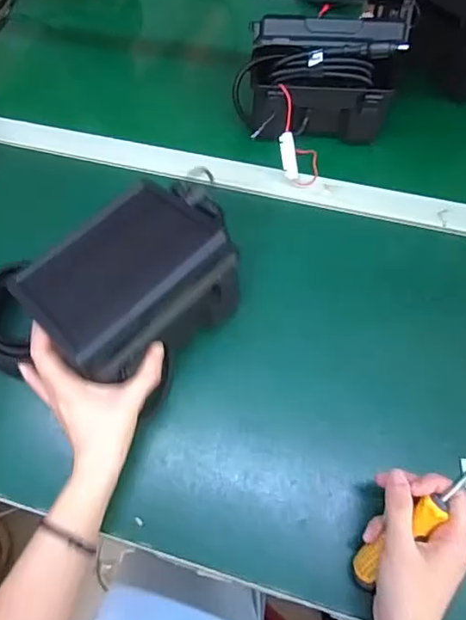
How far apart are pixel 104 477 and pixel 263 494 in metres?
0.147

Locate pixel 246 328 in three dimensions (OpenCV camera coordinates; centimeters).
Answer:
(1.3, 1.7, 56.3)

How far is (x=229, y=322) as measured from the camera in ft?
1.845

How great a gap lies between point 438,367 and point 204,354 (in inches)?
9.25

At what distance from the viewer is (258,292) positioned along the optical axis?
57.8 centimetres

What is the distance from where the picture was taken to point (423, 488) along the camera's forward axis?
46.3 cm

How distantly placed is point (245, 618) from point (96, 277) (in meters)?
0.451

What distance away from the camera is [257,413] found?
54.0 cm

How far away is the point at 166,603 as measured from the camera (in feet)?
2.123

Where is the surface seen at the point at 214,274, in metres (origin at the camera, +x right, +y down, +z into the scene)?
(-0.018, -0.034, 0.490)

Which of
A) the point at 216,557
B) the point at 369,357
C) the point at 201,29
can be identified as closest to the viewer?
the point at 216,557

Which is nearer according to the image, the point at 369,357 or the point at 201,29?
the point at 369,357

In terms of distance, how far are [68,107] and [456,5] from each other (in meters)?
0.755

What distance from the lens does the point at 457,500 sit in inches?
17.87

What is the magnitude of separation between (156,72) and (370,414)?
32.28 inches

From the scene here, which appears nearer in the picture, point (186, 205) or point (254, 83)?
point (186, 205)

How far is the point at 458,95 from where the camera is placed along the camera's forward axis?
72.8cm

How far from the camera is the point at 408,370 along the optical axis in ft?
1.860

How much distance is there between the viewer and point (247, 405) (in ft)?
1.778

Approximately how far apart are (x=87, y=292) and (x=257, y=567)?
0.279m

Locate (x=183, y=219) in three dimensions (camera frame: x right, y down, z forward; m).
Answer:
(-0.045, -0.082, 0.467)

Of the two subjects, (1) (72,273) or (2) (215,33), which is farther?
(2) (215,33)

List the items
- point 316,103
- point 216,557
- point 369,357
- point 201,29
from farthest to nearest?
point 201,29 > point 316,103 > point 369,357 > point 216,557
